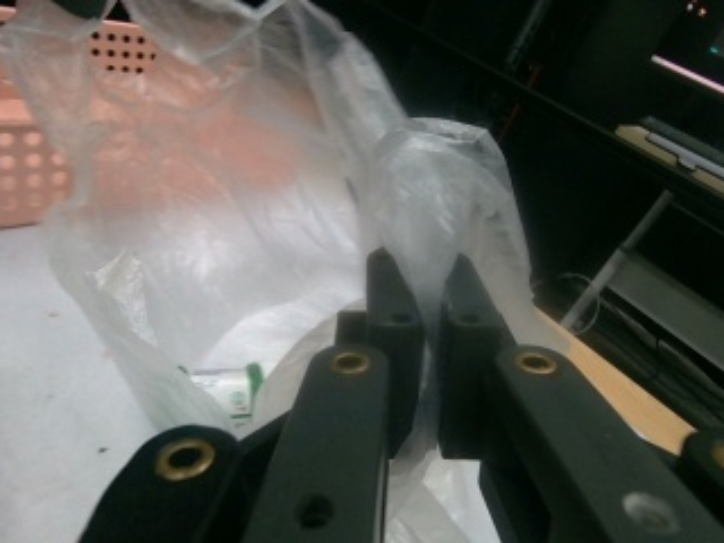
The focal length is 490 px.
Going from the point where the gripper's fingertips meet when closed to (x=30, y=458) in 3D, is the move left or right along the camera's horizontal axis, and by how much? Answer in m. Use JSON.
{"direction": "left", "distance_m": 0.166}

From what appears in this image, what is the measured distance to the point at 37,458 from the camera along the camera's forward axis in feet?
0.762

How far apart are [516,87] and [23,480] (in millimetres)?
1135

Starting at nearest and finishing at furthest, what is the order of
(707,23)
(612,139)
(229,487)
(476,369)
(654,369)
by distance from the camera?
(229,487) → (476,369) → (612,139) → (707,23) → (654,369)

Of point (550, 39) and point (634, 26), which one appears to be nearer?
point (634, 26)

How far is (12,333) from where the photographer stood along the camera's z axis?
0.279m

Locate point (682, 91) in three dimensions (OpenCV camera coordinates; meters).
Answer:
(0.976, -0.548, 1.462)

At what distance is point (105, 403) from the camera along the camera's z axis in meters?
0.264

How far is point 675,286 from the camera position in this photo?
4.843 ft

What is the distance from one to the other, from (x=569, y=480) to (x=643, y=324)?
1885 mm

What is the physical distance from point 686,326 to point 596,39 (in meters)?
1.041

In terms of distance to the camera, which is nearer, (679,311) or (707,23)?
(707,23)

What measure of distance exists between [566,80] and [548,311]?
874mm

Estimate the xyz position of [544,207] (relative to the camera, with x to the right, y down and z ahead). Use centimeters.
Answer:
(68.1, -24.1, 181.7)

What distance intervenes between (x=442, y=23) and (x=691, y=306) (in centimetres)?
114.2

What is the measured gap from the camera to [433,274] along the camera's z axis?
0.094 metres

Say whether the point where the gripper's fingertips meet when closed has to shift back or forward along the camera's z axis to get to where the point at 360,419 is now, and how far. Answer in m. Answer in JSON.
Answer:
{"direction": "back", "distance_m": 0.050}

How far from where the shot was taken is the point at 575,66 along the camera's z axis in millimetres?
1792

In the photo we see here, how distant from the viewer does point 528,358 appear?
2.90 inches

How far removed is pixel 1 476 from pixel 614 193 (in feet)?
5.552

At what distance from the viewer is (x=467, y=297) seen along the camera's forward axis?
0.284ft

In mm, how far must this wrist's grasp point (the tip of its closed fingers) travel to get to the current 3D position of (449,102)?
1553

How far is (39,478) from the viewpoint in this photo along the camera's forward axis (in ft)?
0.741

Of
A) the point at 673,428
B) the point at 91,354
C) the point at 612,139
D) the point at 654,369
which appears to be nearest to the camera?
the point at 91,354

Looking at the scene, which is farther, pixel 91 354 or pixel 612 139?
pixel 612 139

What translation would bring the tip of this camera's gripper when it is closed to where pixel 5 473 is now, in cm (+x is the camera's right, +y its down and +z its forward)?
(-17.1, 8.4, 11.1)

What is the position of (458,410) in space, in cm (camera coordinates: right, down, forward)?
(1.6, 2.3, 8.1)
